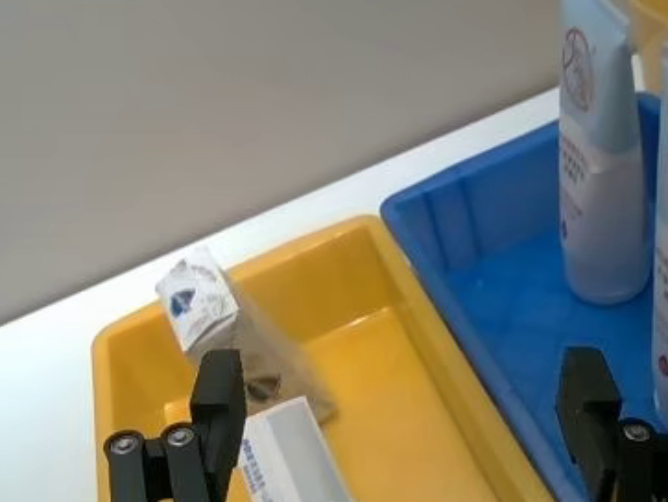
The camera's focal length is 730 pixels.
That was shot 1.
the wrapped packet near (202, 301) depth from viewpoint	0.366 m.
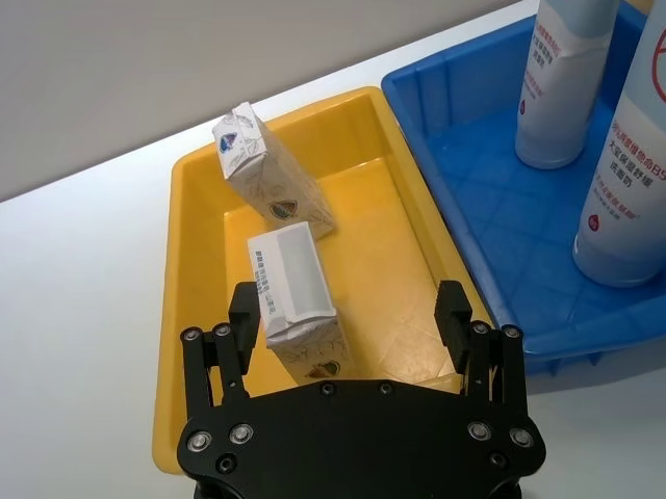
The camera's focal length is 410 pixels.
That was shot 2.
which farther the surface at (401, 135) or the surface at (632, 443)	The surface at (401, 135).
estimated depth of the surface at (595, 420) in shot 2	0.222 m.
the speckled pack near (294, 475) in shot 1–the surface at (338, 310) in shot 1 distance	0.201 m.
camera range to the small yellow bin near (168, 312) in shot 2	0.265 m.
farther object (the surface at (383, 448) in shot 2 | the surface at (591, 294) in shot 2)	The surface at (591, 294) in shot 2.
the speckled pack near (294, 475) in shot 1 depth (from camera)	0.269 m.
